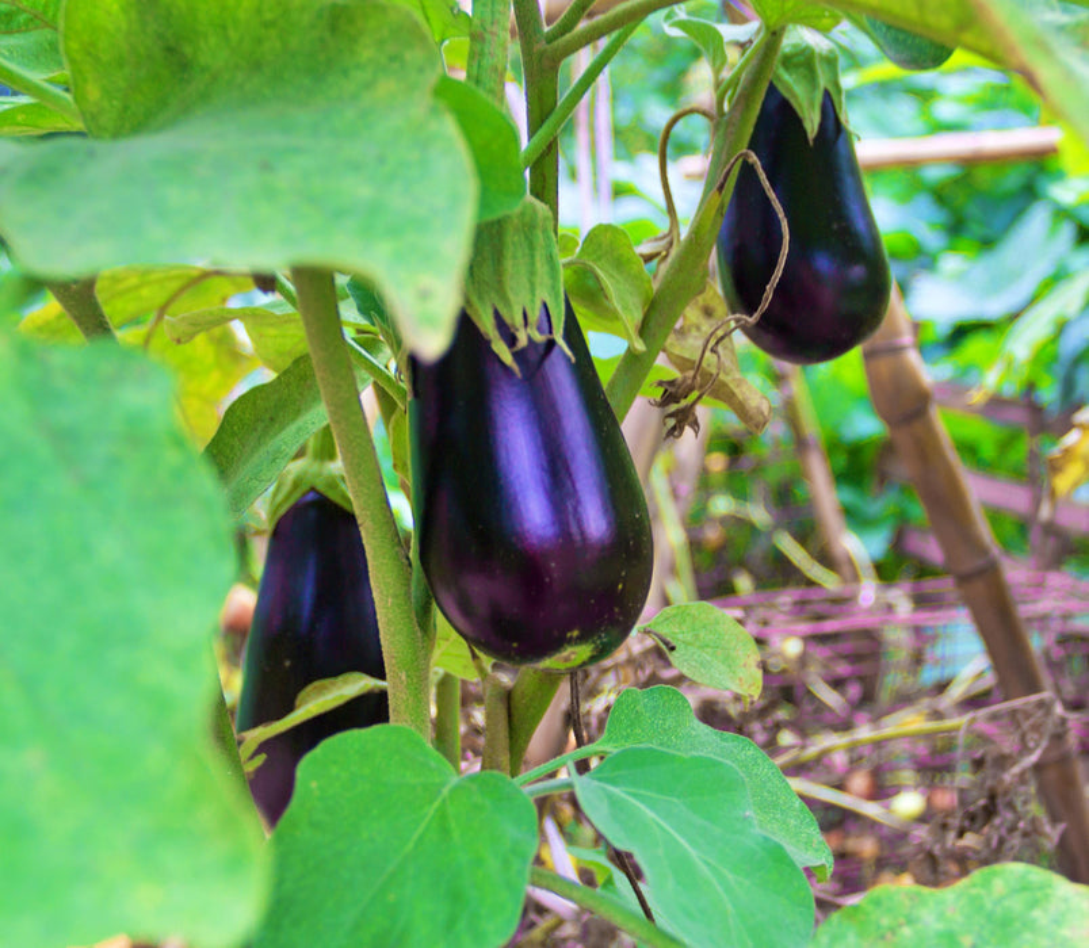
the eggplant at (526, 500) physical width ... 0.09 meters
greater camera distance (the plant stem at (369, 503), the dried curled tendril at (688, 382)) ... the dried curled tendril
